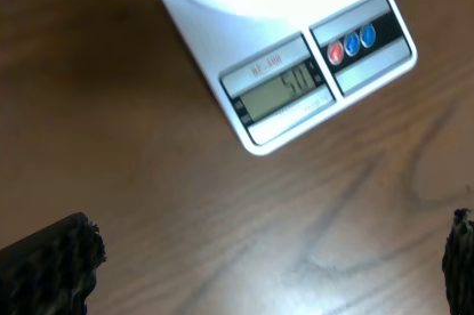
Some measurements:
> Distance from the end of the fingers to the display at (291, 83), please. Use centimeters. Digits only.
17.1
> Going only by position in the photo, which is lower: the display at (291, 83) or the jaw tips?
the jaw tips
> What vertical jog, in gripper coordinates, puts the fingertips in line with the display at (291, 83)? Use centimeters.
2.4 down
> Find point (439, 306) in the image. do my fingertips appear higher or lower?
higher
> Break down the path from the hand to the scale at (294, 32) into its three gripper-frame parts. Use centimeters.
1.2 right / 0.8 up / 18.4 forward
